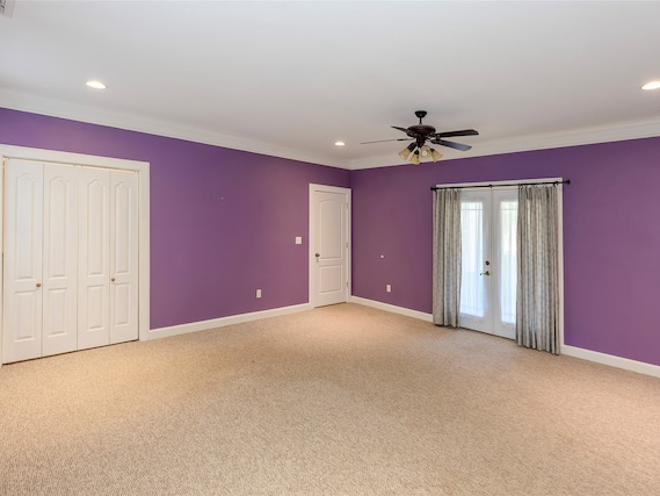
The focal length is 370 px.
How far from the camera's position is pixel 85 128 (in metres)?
4.36

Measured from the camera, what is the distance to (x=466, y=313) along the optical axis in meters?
5.66

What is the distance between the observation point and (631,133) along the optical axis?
4105 mm

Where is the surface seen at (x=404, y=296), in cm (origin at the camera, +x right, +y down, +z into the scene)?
(130, 85, 652)

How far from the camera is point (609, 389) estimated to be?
11.8 feet

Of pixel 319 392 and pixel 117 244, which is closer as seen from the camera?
pixel 319 392

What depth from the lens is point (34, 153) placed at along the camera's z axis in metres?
4.06

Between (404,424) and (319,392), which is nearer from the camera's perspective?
(404,424)

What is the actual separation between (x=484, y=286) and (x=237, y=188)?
396 centimetres

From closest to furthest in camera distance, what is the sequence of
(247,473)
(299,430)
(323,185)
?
(247,473), (299,430), (323,185)

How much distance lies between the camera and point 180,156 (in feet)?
16.8

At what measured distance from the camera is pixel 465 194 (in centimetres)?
557

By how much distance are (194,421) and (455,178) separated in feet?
15.6

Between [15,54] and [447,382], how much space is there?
4.62m

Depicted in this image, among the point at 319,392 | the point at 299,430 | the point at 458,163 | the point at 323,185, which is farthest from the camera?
the point at 323,185

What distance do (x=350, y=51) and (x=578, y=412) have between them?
3.43 m

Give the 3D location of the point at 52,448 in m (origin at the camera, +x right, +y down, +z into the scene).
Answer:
(-1.88, 1.36, 2.59)

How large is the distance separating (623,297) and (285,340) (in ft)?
13.5

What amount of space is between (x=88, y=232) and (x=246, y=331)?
2.33 meters

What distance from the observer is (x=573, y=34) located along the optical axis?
2367 millimetres

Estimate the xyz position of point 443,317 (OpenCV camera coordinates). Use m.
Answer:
(1.77, 1.08, 5.77)

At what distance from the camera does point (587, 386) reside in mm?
3665

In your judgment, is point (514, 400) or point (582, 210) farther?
point (582, 210)
